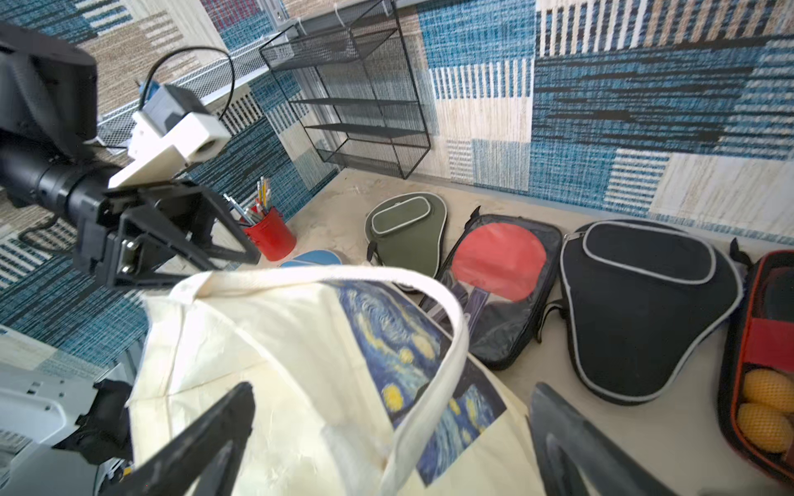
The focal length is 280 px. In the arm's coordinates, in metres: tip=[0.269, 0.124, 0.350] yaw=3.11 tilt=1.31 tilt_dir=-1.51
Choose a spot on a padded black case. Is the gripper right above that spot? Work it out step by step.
Padded black case: at (644, 308)
Spot straight below the gripper: below the picture
Offset right in the picture ~ 0.257 m
Offset up in the picture ~ 0.189 m
Picture right, in the arm's axes = (cos(yaw), sin(yaw)) = (cos(3.11), sin(3.11)) = (-1.000, 0.032)
Picture up, in the arm's axes = (-sin(yaw), cos(yaw)) = (-0.032, -1.000)
Move = offset right * picture right + offset up * picture up = 0.257 * (-1.000, 0.032) + 0.189 * (-0.032, -1.000) = (-0.263, -0.181) m
New position = tip + move = (0.269, 0.124) + (-0.263, -0.181) = (0.006, -0.057) m
Length of the move = sqrt((-0.263)**2 + (-0.181)**2) = 0.319 m
Lined up (within 0.02 m)? 0.319 >= 0.02, so no
